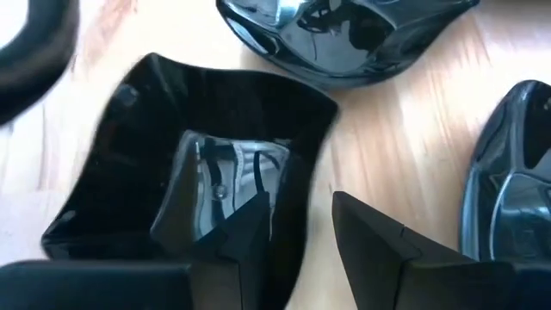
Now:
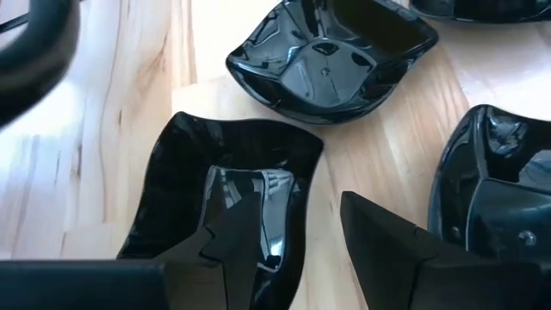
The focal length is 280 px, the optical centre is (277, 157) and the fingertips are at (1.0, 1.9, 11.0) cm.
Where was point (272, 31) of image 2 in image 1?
out of view
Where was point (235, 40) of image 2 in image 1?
out of view
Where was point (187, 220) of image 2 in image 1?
[147, 197]
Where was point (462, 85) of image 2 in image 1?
[492, 59]
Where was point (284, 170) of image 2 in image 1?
[279, 143]
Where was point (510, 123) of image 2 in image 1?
out of view
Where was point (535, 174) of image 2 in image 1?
out of view
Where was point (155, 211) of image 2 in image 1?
[104, 182]
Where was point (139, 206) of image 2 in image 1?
[83, 174]
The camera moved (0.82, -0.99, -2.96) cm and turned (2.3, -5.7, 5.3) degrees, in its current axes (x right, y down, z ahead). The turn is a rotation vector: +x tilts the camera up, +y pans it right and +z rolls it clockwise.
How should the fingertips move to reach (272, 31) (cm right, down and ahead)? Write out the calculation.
Match in image 1: out of view, so can't triangulate
Estimated depth ≈ 16.1 cm
Right of the camera = (x - centre x) * depth / focal length = (272 - 277) * 16.1 / 280 = -0.3 cm
Down from the camera = (y - centre y) * depth / focal length = (31 - 157) * 16.1 / 280 = -7.2 cm
From the fingertips = (right, down, depth) - fingertips = (-0.3, -7.2, 16.1) - (1.0, 1.9, 11.0) = (-1.3, -9.1, 5.1) cm
Would closing now pinch that exact spot? no
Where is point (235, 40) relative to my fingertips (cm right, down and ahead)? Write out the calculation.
Match in image 1: out of view, so can't triangulate
Estimated depth ≈ 20.3 cm
Right of the camera = (x - centre x) * depth / focal length = (235 - 277) * 20.3 / 280 = -3.0 cm
Down from the camera = (y - centre y) * depth / focal length = (40 - 157) * 20.3 / 280 = -8.5 cm
From the fingertips = (right, down, depth) - fingertips = (-3.0, -8.5, 20.3) - (1.0, 1.9, 11.0) = (-4.0, -10.4, 9.3) cm
Would closing now pinch that exact spot? no
